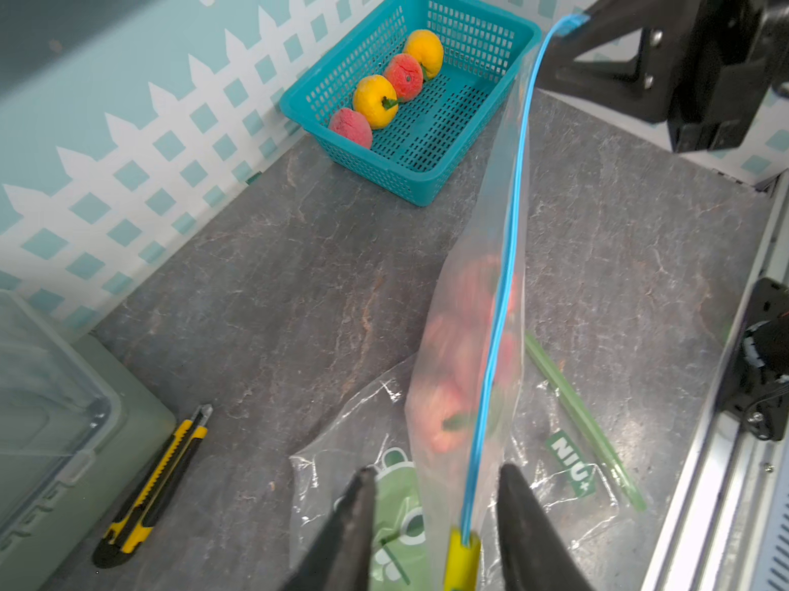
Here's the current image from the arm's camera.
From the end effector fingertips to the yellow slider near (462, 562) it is 1.7 centimeters.
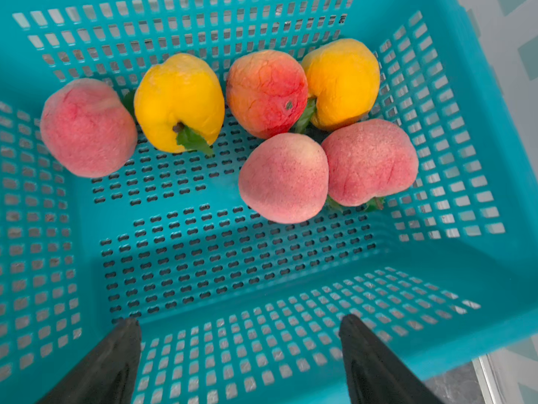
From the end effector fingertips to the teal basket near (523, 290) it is 18.3 centimeters.
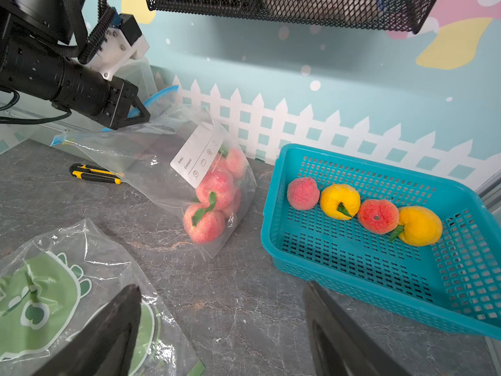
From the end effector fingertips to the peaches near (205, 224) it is 28.2 centimeters.
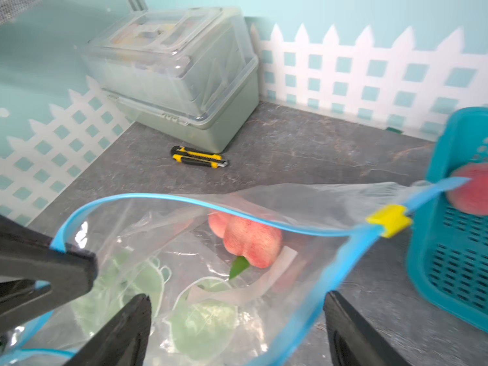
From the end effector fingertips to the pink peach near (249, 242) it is 23.1 centimeters.
